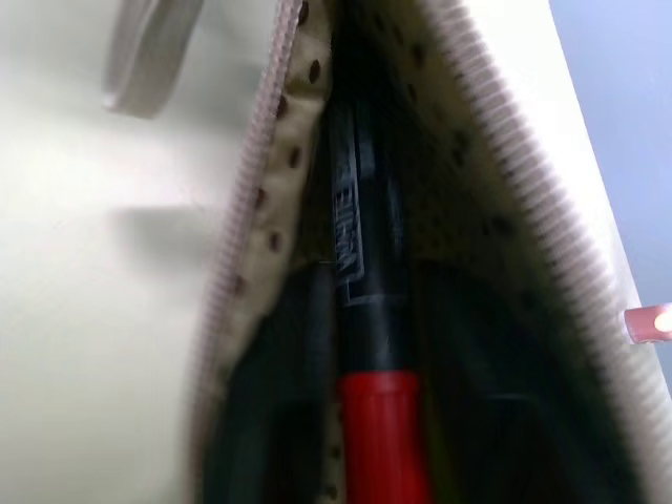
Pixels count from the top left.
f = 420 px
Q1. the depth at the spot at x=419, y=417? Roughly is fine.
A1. 82 mm

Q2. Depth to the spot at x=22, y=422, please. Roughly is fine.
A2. 96 mm

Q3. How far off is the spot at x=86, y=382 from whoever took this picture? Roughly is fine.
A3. 103 mm

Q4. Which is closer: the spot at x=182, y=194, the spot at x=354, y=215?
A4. the spot at x=354, y=215

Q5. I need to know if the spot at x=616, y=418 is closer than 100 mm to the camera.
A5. yes

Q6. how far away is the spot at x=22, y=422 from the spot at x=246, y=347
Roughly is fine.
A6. 68 mm

